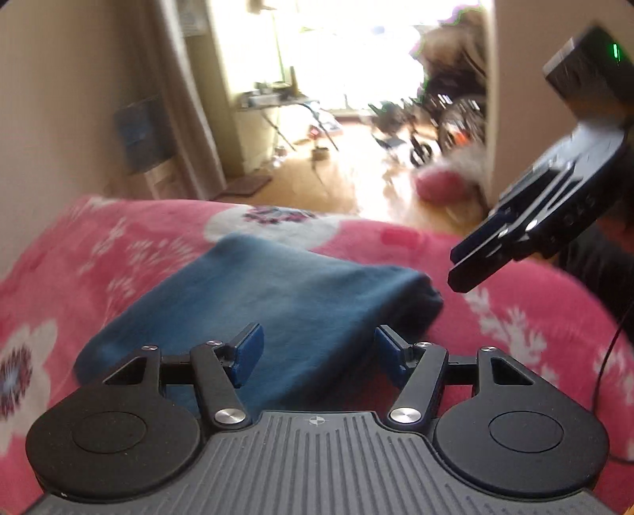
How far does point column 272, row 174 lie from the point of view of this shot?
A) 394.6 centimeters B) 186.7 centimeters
B)
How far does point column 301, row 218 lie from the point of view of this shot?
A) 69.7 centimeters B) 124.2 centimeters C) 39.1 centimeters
C)
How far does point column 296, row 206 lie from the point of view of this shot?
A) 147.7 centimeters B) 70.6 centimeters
A)
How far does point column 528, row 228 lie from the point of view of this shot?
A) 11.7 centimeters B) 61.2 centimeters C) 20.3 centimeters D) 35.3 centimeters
A)
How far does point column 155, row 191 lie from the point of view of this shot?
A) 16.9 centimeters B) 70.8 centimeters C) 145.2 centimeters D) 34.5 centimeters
C)
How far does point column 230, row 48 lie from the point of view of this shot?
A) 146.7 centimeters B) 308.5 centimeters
A)
